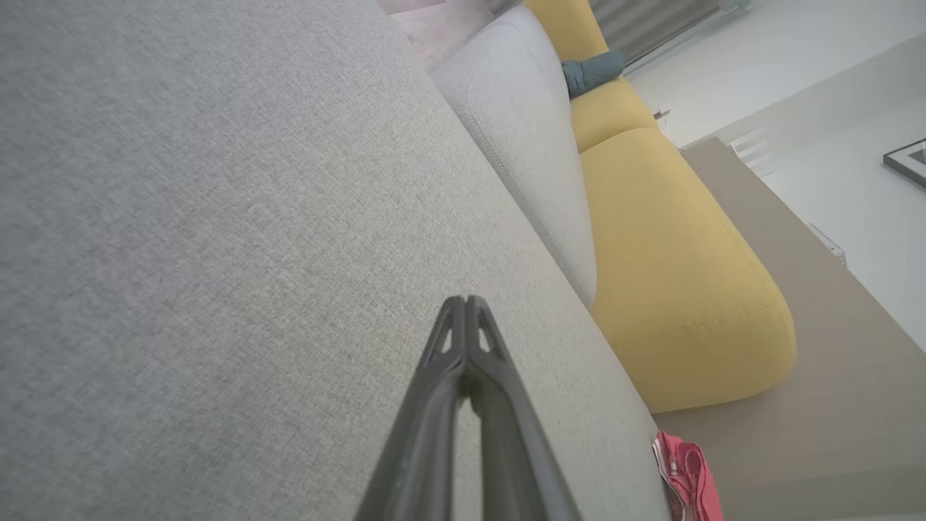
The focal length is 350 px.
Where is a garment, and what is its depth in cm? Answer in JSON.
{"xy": [687, 470], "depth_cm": 49.5}
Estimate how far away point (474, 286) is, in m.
0.267
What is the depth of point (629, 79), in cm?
286.3
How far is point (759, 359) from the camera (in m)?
0.705
